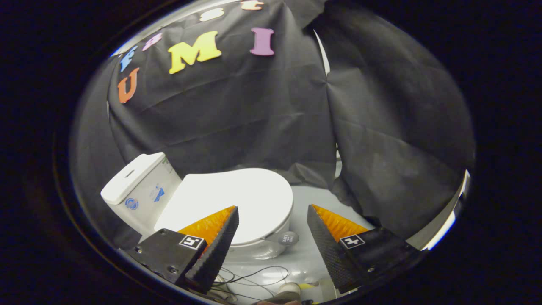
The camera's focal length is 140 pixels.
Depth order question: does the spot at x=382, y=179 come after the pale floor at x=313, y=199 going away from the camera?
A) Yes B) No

B

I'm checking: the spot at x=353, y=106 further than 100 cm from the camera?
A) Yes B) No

B

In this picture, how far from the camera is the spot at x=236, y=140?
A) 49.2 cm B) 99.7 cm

B

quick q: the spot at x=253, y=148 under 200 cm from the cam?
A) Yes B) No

A

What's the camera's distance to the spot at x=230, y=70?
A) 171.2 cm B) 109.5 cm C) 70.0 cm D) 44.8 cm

C

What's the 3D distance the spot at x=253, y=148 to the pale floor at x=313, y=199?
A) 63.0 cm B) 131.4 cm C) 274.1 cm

A

